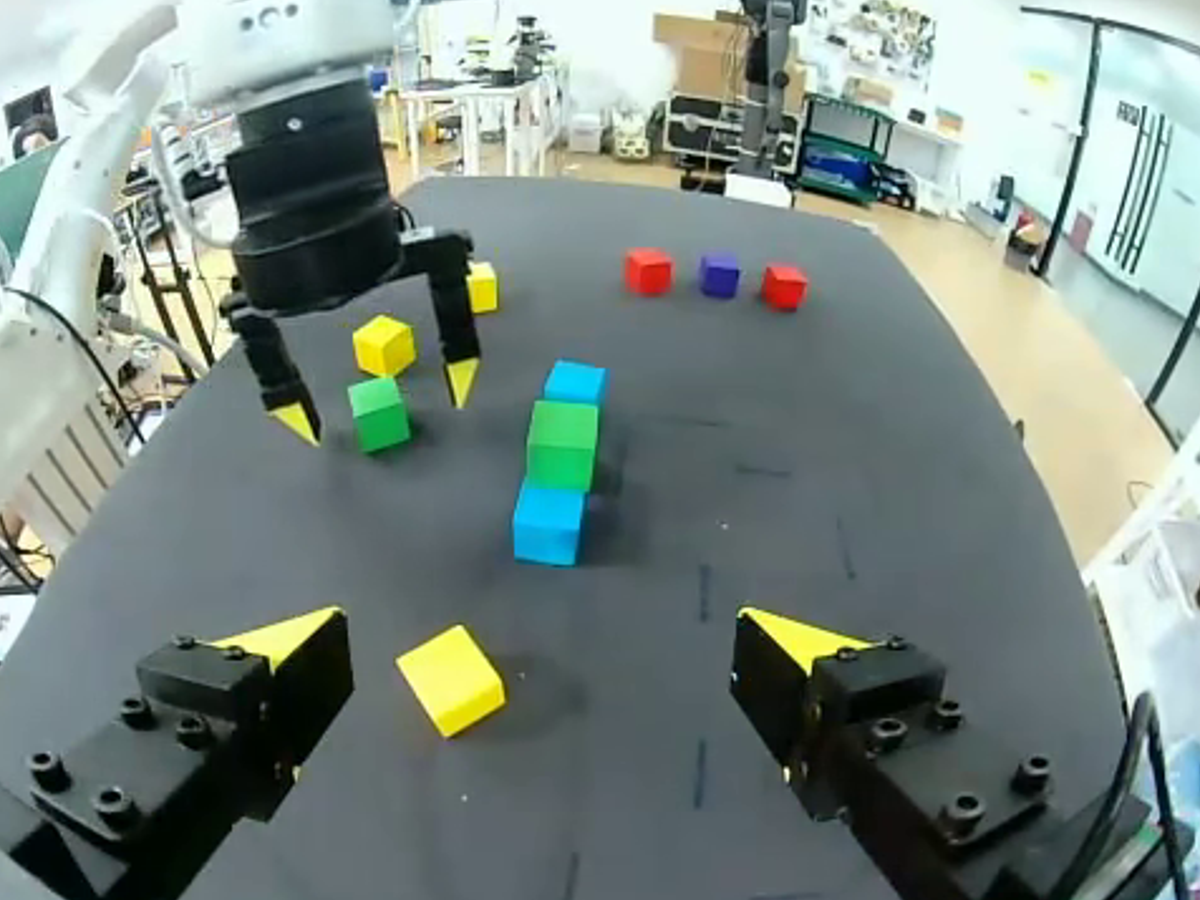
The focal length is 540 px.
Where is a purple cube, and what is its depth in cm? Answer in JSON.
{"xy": [722, 273], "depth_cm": 44.3}
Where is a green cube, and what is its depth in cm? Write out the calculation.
Pixel: (563, 429)
Endpoints: (558, 486), (565, 403)
Size in the image = √((565 − 558)² + (486 − 403)²) = 83 px
Physical size ≈ 3.8 cm
Distance = focal length × physical size / size in the image = 540 × 3.8 / 83 = 24.7 cm
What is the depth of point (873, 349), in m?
0.408
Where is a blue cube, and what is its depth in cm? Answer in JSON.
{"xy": [548, 523], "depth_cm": 23.6}
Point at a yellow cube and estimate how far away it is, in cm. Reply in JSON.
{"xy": [452, 676], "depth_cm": 18.1}
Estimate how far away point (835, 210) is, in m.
3.069
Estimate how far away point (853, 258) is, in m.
0.556
